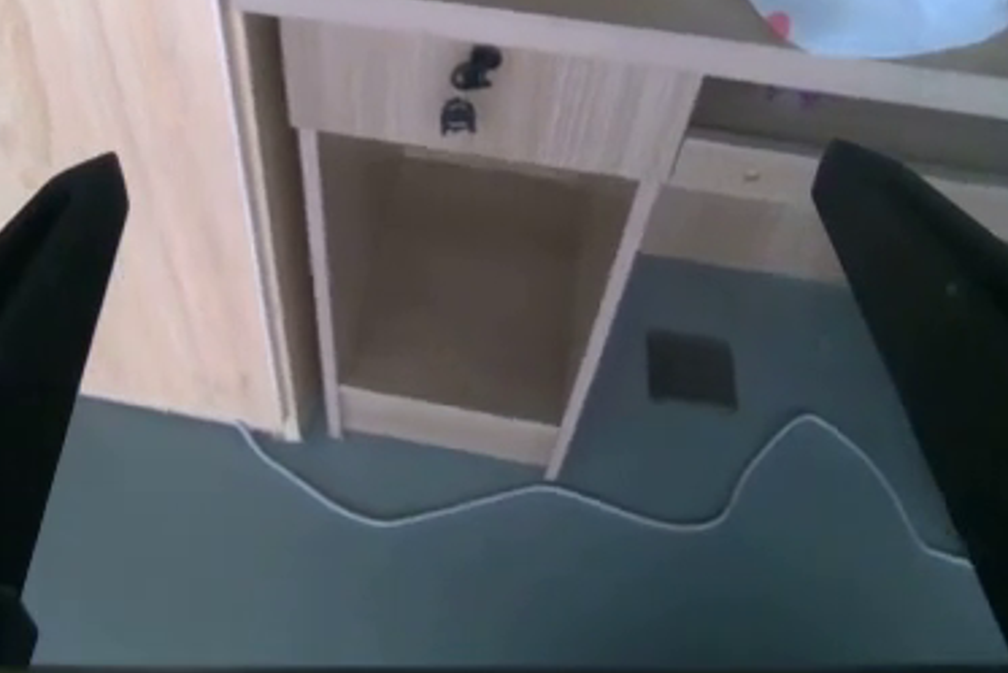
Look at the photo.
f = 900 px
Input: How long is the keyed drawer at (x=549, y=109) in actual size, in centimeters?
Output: About 27.7 cm.
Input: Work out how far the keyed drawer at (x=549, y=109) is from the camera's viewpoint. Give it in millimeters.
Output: I'd say 622 mm.
